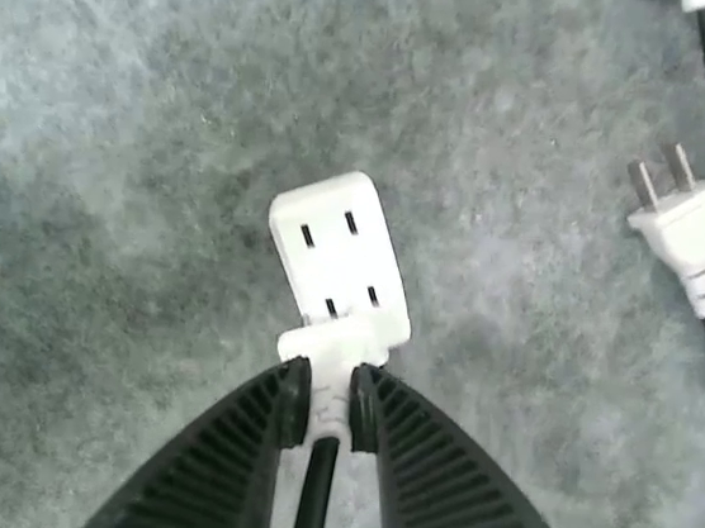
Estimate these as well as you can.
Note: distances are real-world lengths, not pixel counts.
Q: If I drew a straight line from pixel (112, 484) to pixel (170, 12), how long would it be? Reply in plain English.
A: Straight-line distance, pixel (112, 484) to pixel (170, 12): 5.8 inches.
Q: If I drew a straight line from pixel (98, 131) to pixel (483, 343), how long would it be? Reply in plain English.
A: Straight-line distance, pixel (98, 131) to pixel (483, 343): 5.1 inches.
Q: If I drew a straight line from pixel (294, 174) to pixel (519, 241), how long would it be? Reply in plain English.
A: Straight-line distance, pixel (294, 174) to pixel (519, 241): 2.8 inches.
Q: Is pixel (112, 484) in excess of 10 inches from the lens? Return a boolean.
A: False
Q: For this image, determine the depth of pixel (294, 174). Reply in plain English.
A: The z-distance from the camera to pixel (294, 174) is 6.6 inches.
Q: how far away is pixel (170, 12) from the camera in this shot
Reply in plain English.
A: The camera sees pixel (170, 12) at a depth of 6.1 inches.
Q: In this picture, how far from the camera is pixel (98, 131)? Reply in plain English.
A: Pixel (98, 131) is at a depth of 6.4 inches.
